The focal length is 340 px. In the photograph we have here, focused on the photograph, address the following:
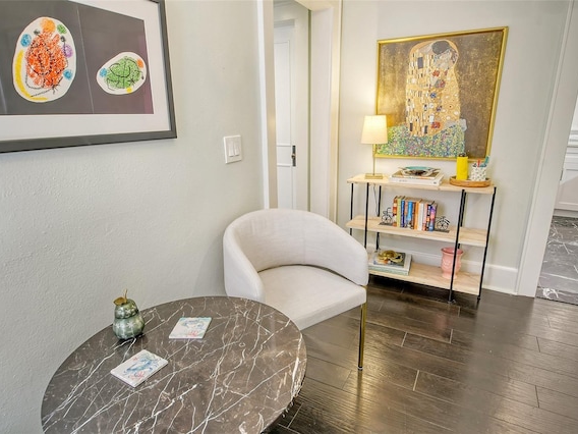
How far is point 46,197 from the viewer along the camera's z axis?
3.37ft

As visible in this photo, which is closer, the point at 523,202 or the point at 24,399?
the point at 24,399

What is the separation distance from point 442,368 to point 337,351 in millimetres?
566

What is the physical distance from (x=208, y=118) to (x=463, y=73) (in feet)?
6.23

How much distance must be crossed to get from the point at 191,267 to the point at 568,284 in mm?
2891

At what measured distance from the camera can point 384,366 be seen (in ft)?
6.16

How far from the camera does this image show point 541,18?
85.9 inches

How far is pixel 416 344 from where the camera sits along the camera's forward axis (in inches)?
80.8

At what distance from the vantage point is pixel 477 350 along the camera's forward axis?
200 cm

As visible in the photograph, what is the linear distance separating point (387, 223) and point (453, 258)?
1.77ft

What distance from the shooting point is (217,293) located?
5.97ft

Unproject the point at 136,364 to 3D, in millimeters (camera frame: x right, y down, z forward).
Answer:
(-443, 428, 1004)

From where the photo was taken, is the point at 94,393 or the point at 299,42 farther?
the point at 299,42

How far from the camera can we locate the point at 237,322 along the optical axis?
1213 mm

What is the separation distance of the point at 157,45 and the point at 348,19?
197 cm

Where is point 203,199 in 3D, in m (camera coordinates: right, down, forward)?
(-0.41, -0.08, 1.64)

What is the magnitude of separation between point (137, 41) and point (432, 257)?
8.48 feet

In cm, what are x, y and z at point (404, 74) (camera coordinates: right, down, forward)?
(88, -108, 262)

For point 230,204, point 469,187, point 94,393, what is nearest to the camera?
point 94,393

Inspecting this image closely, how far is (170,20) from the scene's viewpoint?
4.44 ft

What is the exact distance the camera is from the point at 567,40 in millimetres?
2083

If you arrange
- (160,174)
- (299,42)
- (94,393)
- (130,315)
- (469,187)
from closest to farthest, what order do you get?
1. (94,393)
2. (130,315)
3. (160,174)
4. (469,187)
5. (299,42)
